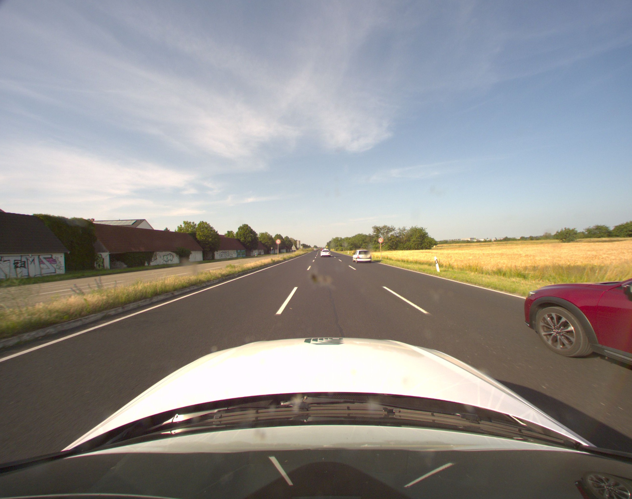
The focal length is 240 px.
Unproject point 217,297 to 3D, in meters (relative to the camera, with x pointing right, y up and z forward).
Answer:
(-3.36, -1.59, 7.72)

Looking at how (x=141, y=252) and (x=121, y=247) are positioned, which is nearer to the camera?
(x=121, y=247)

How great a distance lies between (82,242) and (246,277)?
31568 mm

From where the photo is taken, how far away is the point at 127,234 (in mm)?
37203

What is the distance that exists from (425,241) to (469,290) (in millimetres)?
66474

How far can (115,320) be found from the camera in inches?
207

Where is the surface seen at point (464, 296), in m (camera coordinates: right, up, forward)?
(4.52, -1.50, 7.40)

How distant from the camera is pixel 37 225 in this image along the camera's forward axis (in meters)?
25.8

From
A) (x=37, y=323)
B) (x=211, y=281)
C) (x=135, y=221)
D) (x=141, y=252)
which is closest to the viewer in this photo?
(x=37, y=323)

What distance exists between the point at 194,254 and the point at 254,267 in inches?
1619

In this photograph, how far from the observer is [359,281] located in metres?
11.2

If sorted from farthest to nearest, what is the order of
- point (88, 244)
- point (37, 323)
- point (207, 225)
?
point (207, 225), point (88, 244), point (37, 323)

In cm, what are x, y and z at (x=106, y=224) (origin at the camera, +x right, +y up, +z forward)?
(-3137, 337, 3466)

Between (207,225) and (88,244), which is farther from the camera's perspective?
(207,225)

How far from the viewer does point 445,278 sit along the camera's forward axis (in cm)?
1155

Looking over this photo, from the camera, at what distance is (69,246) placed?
29.1 meters

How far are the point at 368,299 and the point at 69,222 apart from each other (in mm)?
39963

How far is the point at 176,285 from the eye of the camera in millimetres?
8840

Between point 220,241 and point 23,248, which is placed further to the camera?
point 220,241

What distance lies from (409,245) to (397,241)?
5.51 m

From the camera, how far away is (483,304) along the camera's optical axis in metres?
6.23

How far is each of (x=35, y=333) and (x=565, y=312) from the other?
8545 mm

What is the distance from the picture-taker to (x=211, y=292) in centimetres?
867
